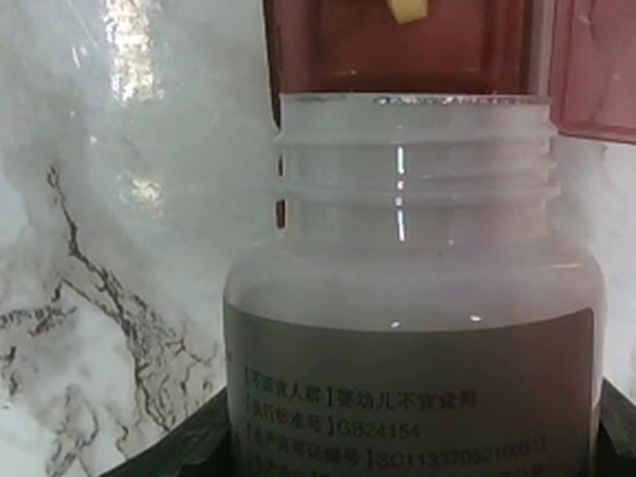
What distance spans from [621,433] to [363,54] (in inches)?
2.54

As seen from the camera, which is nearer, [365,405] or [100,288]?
[365,405]

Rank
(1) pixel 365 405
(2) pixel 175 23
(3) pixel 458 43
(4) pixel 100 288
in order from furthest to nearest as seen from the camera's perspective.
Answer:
1. (4) pixel 100 288
2. (2) pixel 175 23
3. (3) pixel 458 43
4. (1) pixel 365 405

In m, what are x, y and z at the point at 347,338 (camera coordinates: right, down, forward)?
(0.003, 0.011, 0.096)

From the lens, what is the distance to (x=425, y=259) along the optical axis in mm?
98

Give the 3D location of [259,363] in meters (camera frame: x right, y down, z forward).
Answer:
(-0.007, 0.015, 0.104)

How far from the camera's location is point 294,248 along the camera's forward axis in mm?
105

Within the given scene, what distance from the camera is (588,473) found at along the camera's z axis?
0.109 m

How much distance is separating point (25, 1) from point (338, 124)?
7.4 cm

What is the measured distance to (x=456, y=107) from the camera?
0.098m

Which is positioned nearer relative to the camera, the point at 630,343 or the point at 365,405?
the point at 365,405

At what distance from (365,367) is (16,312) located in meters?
0.107

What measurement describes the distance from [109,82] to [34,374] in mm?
68

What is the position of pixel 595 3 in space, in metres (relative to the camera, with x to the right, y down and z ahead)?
(0.039, -0.033, 0.119)

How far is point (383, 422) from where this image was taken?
9.6 centimetres

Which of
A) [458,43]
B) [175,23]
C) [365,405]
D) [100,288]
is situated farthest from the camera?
[100,288]

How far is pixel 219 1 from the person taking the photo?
14.7 centimetres

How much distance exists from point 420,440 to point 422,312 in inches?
0.57

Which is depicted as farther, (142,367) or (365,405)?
(142,367)

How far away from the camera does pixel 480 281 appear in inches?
3.77

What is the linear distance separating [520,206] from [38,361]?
4.77 inches

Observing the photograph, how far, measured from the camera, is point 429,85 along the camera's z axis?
0.130 m

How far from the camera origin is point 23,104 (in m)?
0.159
